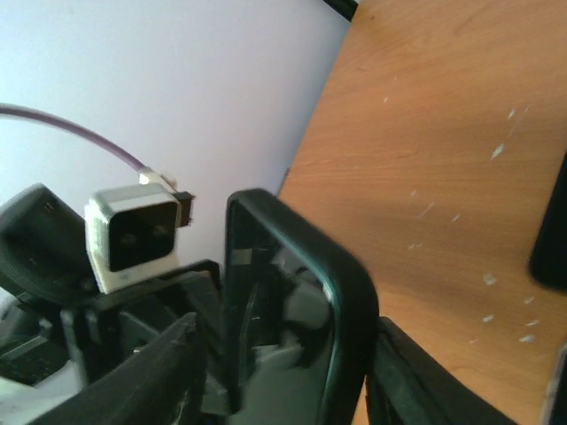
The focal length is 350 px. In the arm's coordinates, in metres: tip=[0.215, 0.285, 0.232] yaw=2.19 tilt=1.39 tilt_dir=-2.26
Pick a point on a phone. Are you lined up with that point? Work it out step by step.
Phone: at (284, 374)
Where the gripper would land, going straight down: (304, 333)
Error right in the picture ≈ -0.023 m
Error up in the picture ≈ -0.002 m
Picture right, in the arm's axes = (cos(yaw), sin(yaw)) = (cos(2.19), sin(2.19)) = (-0.580, 0.814)
Picture up, in the arm's axes = (-sin(yaw), cos(yaw)) = (-0.814, -0.580)
Move = error right × picture right + error up × picture up = -0.023 × (-0.580, 0.814) + (-0.002) × (-0.814, -0.580) = (0.015, -0.018) m
Target = tip + move = (0.215, 0.285) + (0.015, -0.018) = (0.230, 0.267) m
Length of the move = √(0.015² + (-0.018)²) = 0.023 m
Lined up (within 0.02 m)? 0.023 ≥ 0.02, so no
